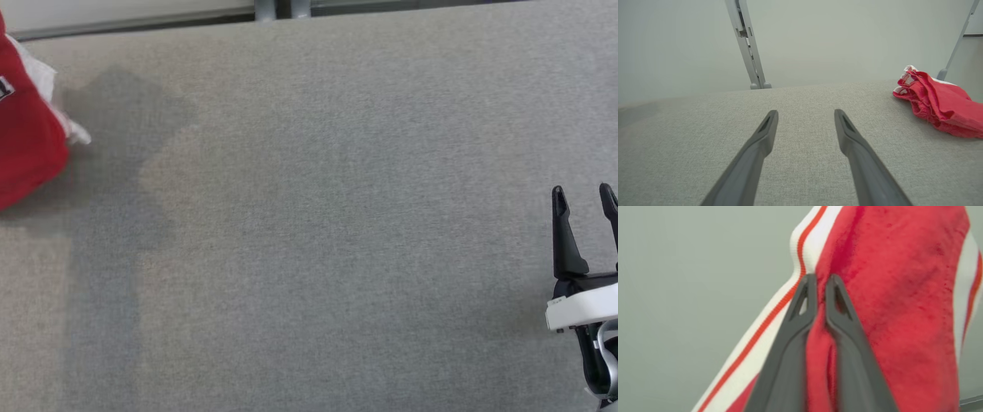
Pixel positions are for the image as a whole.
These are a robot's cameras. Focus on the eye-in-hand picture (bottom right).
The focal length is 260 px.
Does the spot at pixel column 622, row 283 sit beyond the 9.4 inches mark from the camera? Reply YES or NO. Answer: YES
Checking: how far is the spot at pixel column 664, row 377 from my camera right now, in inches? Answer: I'd say 26.3 inches.
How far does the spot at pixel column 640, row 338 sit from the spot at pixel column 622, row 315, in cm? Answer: It comes to 6.6 centimetres.
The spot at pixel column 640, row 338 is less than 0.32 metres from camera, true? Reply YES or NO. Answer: NO
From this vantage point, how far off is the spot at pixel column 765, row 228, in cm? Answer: That's 50.1 centimetres.
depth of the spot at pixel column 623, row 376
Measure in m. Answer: Roughly 0.668 metres.
